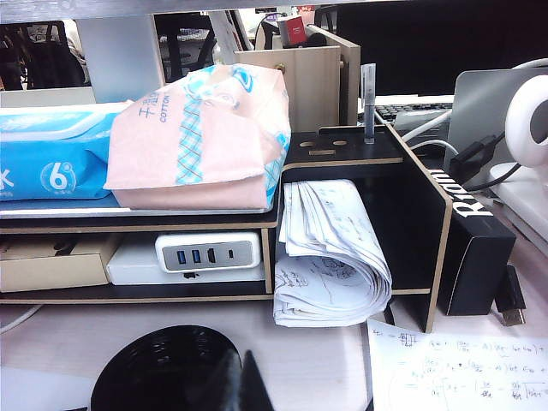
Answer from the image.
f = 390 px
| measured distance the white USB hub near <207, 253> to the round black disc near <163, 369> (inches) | 3.7 |
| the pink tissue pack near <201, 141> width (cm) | 13.9 |
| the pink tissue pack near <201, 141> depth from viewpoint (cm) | 26.4 |
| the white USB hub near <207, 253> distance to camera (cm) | 29.8 |
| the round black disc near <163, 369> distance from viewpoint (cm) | 30.0 |
